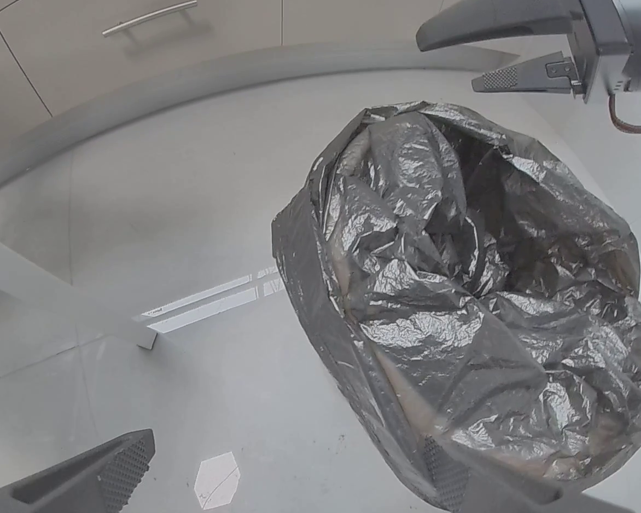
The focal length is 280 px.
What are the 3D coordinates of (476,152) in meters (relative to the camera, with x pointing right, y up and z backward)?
(0.122, 0.083, -0.207)

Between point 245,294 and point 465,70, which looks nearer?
point 245,294

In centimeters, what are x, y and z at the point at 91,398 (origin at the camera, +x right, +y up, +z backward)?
(-30.4, -18.1, -27.1)

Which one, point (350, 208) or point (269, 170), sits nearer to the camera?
point (350, 208)

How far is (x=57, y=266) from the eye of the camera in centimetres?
34.8

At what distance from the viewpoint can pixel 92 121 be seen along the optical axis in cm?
46.2

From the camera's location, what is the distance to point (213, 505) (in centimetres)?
24.0

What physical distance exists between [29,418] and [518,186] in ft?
2.055

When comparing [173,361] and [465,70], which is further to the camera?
[465,70]

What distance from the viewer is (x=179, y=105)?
55.4 centimetres

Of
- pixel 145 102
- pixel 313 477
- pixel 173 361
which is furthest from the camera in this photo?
pixel 145 102

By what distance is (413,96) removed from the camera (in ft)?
2.206

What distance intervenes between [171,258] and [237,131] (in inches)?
11.38

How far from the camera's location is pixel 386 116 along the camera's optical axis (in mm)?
188

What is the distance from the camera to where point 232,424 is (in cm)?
29.3

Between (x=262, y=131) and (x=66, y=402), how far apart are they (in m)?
0.565

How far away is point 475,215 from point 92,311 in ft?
1.116

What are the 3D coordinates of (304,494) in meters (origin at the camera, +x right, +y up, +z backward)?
(-0.011, -0.279, -0.264)

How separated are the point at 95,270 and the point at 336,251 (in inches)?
16.56

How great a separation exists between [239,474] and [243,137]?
0.550 m

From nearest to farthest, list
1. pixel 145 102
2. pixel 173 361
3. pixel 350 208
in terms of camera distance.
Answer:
pixel 350 208
pixel 173 361
pixel 145 102

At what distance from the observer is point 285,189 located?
46.9 cm

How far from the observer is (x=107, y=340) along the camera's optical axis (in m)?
0.313
